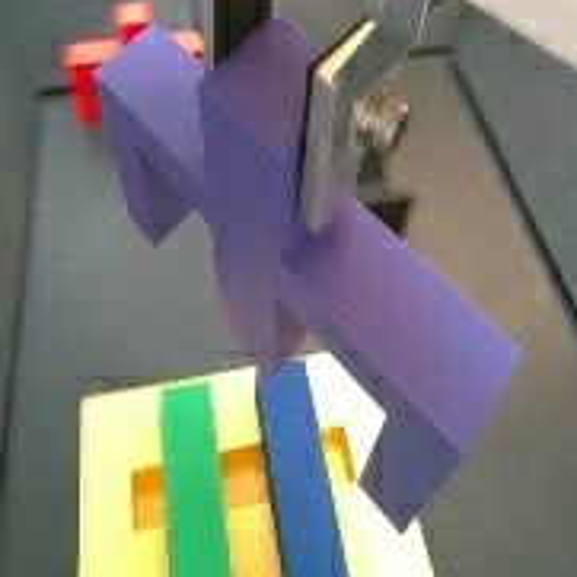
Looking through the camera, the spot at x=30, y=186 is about 525 millimetres away.
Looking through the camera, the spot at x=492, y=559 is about 405 millimetres away.
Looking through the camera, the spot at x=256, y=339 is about 208 millimetres away.
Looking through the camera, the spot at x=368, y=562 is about 344 millimetres away.
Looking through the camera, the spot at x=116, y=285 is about 483 millimetres away.
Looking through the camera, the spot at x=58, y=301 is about 470 millimetres away.
